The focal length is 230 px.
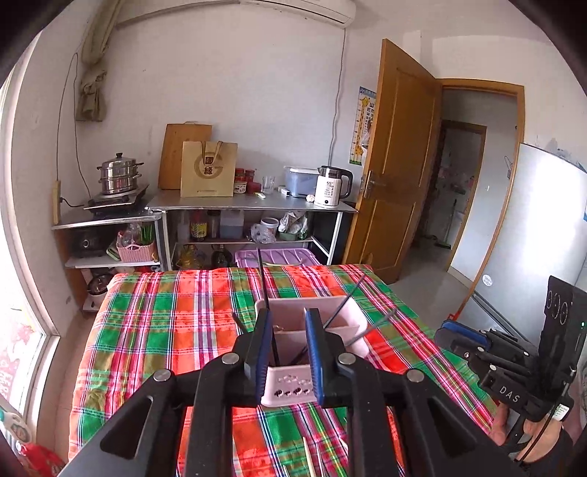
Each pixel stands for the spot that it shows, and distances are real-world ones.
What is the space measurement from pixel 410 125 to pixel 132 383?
1844mm

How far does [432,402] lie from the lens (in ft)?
0.166

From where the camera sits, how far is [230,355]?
3.16 inches

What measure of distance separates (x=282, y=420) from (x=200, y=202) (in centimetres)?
106.6

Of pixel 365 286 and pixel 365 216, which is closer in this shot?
pixel 365 286

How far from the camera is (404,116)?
1.164 meters

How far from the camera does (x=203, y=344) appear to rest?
36.6 centimetres

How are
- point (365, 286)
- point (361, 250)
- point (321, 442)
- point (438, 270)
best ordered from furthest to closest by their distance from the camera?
point (438, 270), point (361, 250), point (365, 286), point (321, 442)

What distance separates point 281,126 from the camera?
1370 millimetres

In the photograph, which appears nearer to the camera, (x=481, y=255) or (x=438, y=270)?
(x=481, y=255)

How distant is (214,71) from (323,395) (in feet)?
5.453

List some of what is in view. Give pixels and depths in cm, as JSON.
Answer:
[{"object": "tablecloth", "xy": [175, 331], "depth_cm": 38.2}, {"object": "door", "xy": [400, 161], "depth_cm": 133.5}]

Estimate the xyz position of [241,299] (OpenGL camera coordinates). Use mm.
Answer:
(-113, -97, -502)

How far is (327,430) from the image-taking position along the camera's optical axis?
0.839 ft

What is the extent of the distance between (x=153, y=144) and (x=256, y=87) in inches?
30.36

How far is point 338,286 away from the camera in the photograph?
23.85 inches

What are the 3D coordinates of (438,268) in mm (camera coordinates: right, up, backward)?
(1964, -153, -2532)

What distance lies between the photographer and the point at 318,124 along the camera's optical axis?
4.727 feet
